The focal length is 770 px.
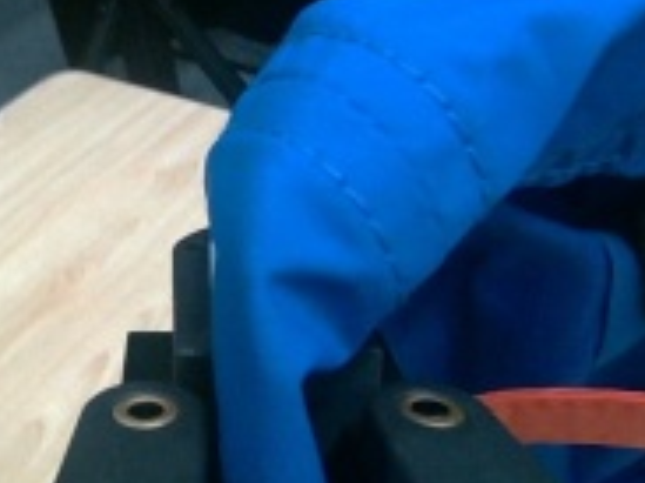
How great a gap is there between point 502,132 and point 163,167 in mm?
448

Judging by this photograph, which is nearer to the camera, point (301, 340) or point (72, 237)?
point (301, 340)

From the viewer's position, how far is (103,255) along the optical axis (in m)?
0.447

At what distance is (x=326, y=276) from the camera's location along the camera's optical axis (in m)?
0.072

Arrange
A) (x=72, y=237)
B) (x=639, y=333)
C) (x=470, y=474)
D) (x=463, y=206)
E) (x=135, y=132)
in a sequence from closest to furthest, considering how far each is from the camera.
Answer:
1. (x=470, y=474)
2. (x=463, y=206)
3. (x=639, y=333)
4. (x=72, y=237)
5. (x=135, y=132)

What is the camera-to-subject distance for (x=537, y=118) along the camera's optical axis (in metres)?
0.086

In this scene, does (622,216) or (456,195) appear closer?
(456,195)

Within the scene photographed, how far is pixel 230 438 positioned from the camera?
2.86 inches

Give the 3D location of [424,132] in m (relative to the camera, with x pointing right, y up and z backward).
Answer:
(0.010, 0.011, -0.084)

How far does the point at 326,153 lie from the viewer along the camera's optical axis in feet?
0.244

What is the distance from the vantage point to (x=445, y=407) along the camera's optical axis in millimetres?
77

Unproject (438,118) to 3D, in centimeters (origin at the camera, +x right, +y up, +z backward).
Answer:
(1.2, 1.3, -8.4)

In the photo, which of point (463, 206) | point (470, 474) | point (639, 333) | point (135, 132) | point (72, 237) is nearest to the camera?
point (470, 474)

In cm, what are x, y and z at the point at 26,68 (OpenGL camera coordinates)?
(-76.0, 44.8, -188.2)

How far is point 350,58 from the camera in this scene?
0.078 meters

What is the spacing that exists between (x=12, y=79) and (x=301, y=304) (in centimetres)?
198.0

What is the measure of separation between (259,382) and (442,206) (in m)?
0.029

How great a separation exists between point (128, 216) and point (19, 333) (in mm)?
109

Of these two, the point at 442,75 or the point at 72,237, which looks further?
the point at 72,237

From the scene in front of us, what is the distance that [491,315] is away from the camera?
4.40 inches

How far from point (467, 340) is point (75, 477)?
6.8cm

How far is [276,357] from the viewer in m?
0.071
